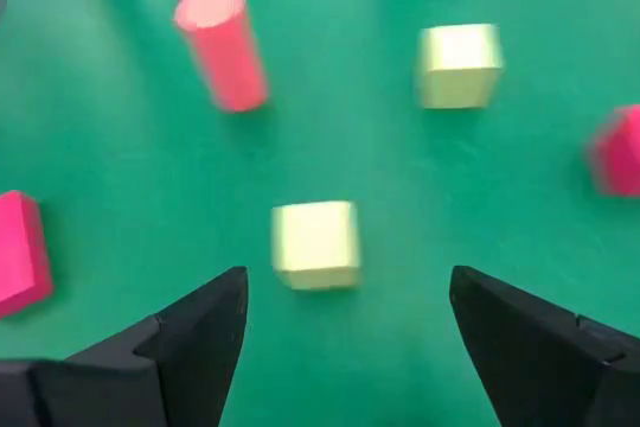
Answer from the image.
Operator: alignment move for the cube at x=461, y=61, in cm? Digits only. Use signs: + is left and up.
Robot: [-6.1, 6.1]
Operator: Looking at the image, is the pink-red block at x=4, y=253 situated on the gripper's left or right?
Robot: left
